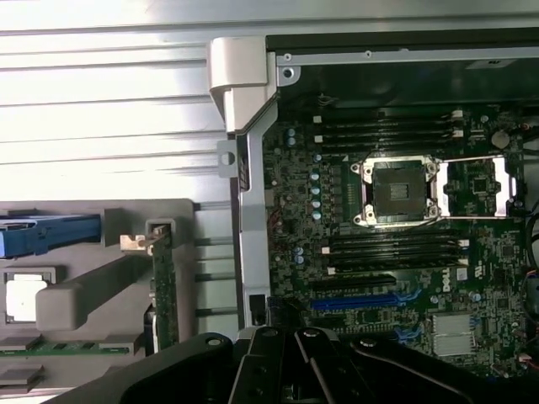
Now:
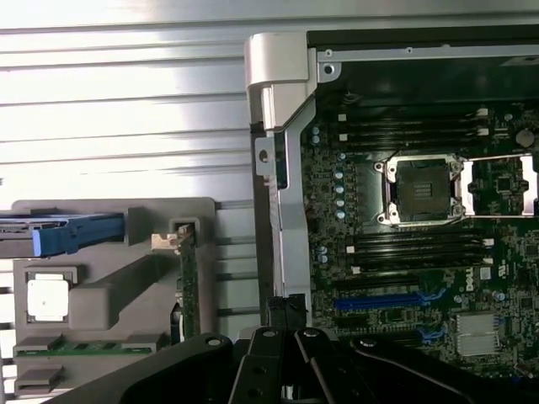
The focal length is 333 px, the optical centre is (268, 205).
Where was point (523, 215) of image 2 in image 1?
[496, 216]
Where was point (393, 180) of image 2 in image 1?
[369, 181]
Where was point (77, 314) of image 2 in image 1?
[44, 314]
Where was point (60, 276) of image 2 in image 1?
[38, 277]
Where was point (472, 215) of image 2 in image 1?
[448, 216]
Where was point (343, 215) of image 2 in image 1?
[319, 216]
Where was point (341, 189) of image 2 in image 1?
[317, 190]
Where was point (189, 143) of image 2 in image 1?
[170, 145]
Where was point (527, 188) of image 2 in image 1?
[500, 190]
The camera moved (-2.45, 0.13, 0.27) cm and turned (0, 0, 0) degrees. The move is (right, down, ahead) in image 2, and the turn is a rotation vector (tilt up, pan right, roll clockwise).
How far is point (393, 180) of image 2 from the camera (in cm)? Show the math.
Match in image 1: (369, 181)
Lens distortion: small
Without the rotation = (369, 181) rotated by (0, 0, 0) degrees = (369, 181)
Parallax in x = 369 − 393 = -24 px
Pixels from centre = 369 − 268 = 101 px
Depth = (focal length × move right − pixels from centre × move ahead) ÷ parallax = (333 × (-2.45) − 101 × 0.27) ÷ (-24) = (-815.85 − 27.27) ÷ (-24) = -843.12 ÷ (-24) = 35.1 cm
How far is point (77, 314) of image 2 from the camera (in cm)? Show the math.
Match in image 1: (44, 314)
Lens distortion: small
Without the rotation = (44, 314) rotated by (0, 0, 0) degrees = (44, 314)
Parallax in x = 44 − 77 = -33 px
Pixels from centre = 44 − 268 = -224 px
Depth = (focal length × move right − pixels from centre × move ahead) ÷ parallax = (333 × (-2.45) − (-224) × 0.27) ÷ (-33) = (-815.85 − (-60.48)) ÷ (-33) = -755.37 ÷ (-33) = 22.9 cm
